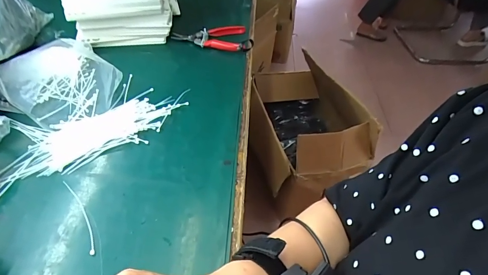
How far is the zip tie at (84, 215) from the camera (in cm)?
37.7
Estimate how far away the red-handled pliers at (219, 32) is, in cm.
66.4
